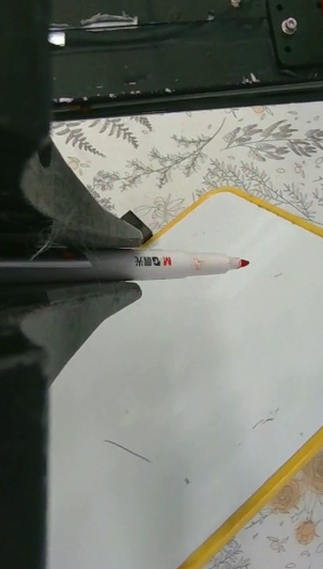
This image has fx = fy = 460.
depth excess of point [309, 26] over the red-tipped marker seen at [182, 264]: 25.7 cm
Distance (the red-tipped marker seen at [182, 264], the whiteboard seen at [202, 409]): 13.5 cm
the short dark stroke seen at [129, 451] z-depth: 26.8 cm
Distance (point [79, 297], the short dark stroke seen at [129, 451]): 19.7 cm
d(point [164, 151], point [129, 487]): 27.0 cm
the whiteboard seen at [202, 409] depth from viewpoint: 26.3 cm
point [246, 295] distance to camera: 29.6 cm
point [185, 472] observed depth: 24.5 cm
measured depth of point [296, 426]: 23.1 cm
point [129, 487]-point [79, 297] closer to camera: point [79, 297]
